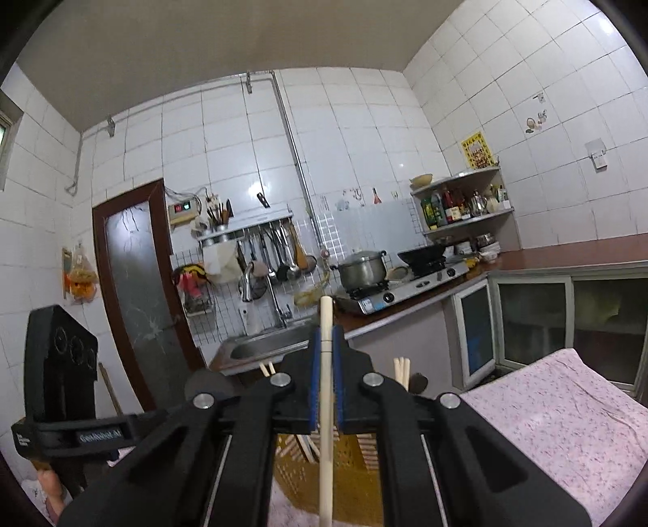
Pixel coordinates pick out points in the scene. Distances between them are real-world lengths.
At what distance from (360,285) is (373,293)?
102mm

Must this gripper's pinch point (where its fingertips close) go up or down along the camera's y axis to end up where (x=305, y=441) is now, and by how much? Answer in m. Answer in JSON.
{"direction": "down", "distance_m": 0.190}

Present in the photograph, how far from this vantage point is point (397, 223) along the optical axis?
175.2cm

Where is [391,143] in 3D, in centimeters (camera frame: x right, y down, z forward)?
(54.0, -99.2, 179.5)

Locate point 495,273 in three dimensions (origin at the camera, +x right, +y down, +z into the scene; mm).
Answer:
(956, 40, 1160)

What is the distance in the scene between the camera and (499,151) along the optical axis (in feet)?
4.463

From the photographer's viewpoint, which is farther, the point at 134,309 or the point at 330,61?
the point at 330,61

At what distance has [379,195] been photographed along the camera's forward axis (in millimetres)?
1729

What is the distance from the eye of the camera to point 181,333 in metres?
1.346

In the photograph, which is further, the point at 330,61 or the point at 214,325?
the point at 330,61

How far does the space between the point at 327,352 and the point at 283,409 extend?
42 mm

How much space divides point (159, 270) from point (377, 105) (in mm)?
2121

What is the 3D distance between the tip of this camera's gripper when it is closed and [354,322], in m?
0.997

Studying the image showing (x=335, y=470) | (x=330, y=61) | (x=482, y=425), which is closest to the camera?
(x=482, y=425)

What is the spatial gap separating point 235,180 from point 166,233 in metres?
0.569

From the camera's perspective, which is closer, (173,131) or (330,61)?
(173,131)

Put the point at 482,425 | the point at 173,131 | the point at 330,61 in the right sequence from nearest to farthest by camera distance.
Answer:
the point at 482,425 → the point at 173,131 → the point at 330,61

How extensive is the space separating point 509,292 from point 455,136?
4.565 ft

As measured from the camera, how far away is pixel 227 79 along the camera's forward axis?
58.17 inches

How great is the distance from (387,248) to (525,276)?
3.164ft

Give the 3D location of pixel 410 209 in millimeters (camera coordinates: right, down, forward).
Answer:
(653, -432, 1789)

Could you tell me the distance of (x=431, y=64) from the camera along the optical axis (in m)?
1.540

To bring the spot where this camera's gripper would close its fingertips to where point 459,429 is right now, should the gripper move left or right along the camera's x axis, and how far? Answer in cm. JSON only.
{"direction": "right", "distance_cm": 3.8}

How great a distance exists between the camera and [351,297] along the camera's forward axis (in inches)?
49.50

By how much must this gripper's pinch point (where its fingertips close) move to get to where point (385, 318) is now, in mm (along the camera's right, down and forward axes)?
(259, 188, 899)

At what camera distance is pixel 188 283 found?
134.0 centimetres

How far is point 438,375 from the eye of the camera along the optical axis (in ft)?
3.900
